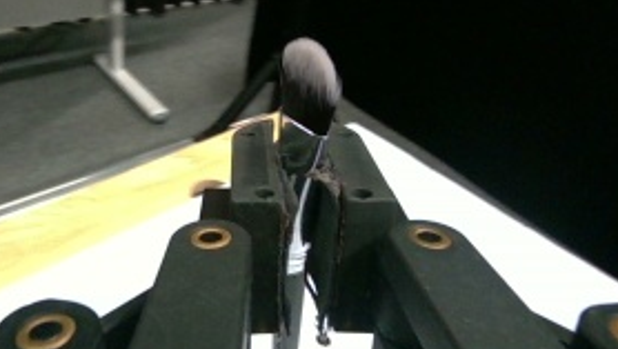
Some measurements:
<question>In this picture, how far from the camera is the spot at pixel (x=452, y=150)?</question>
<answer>The depth is 1.39 meters.</answer>
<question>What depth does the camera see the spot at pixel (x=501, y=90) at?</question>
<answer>The camera is 1.24 meters from the spot at pixel (x=501, y=90).</answer>
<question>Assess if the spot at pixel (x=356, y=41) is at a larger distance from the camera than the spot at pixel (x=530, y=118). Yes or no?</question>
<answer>yes</answer>
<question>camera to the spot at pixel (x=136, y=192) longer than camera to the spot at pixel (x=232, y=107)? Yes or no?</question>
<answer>no</answer>
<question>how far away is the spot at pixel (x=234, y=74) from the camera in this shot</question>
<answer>Roughly 2.01 meters.</answer>
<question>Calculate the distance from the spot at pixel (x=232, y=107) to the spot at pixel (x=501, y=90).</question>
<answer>Around 0.81 meters.</answer>
